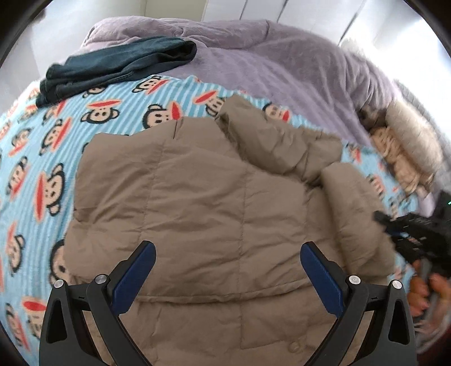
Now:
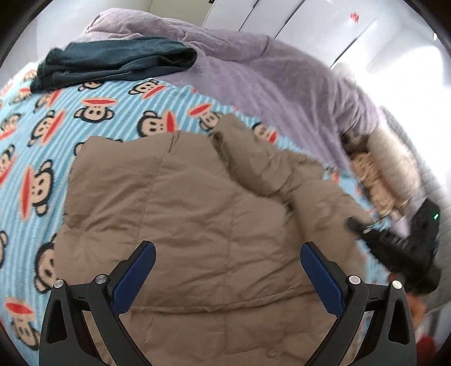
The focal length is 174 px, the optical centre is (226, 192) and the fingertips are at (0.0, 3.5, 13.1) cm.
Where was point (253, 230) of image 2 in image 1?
[268, 210]
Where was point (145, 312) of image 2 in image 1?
[152, 302]
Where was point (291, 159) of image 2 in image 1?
[306, 135]
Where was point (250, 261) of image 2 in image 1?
[267, 244]
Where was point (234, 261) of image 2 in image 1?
[248, 245]
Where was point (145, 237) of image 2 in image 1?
[149, 223]
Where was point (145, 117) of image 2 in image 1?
[150, 111]
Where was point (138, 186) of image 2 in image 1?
[141, 173]
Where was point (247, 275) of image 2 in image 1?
[263, 260]
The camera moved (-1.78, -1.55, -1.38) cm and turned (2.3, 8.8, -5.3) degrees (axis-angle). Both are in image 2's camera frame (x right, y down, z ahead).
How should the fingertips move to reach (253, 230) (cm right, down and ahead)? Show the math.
Match in image 1: (268, 210)
Lens distortion: small
With the camera's turn undone = (268, 210) rotated by (-2.3, -8.8, 5.3) degrees = (239, 219)
Parallax in x = 239 − 253 = -14 px
Pixels from centre = 239 − 226 = 13 px
Depth = (focal length × move right − pixels from centre × move ahead) ÷ parallax = (174 × (-1.78) − 13 × (-1.38)) ÷ (-14) = (-309.72 − (-17.94)) ÷ (-14) = -291.78 ÷ (-14) = 20.8 cm
Right of the camera = (x − centre x) × depth ÷ focal length = (253 − 226) × 20.8 ÷ 174 = 3.2 cm
Down from the camera = (y − centre y) × depth ÷ focal length = (230 − 192) × 20.8 ÷ 174 = 4.5 cm
Offset = (right, down, depth) − fingertips = (3.2, 4.5, 20.8) − (0.0, 3.5, 13.1) = (3.2, 1.0, 7.7) cm
Between the fingers? no
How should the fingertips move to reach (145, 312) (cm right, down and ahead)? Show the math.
Match in image 1: (152, 302)
Lens distortion: large, but it mostly cancels out here
With the camera's turn undone = (152, 302) rotated by (-2.3, -8.8, 5.3) degrees = (103, 313)
Parallax in x = 103 − 145 = -42 px
Pixels from centre = 103 − 226 = -123 px
Depth = (focal length × move right − pixels from centre × move ahead) ÷ parallax = (174 × (-1.78) − (-123) × (-1.38)) ÷ (-42) = (-309.72 − 169.74) ÷ (-42) = -479.46 ÷ (-42) = 11.4 cm
Right of the camera ≈ -7.2 cm
Down from the camera ≈ 10.6 cm
Offset = (right, down, depth) − fingertips = (-7.2, 10.6, 11.4) − (0.0, 3.5, 13.1) = (-7.2, 7.1, -1.7) cm
Between the fingers? no
